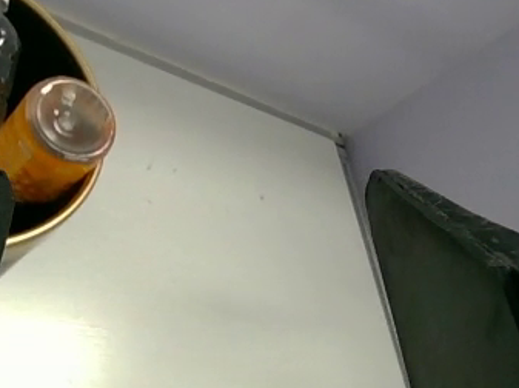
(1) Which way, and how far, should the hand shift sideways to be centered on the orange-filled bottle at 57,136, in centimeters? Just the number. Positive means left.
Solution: 8.5
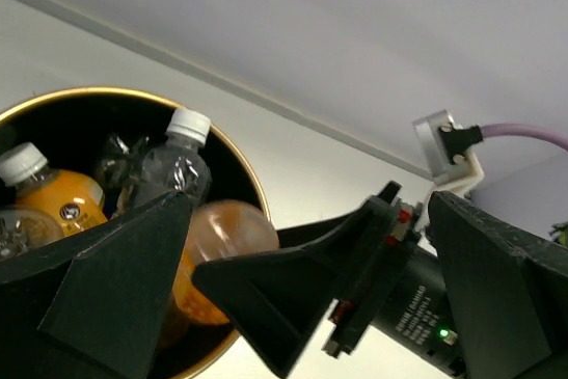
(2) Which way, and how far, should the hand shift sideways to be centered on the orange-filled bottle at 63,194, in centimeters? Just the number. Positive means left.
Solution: 18.7
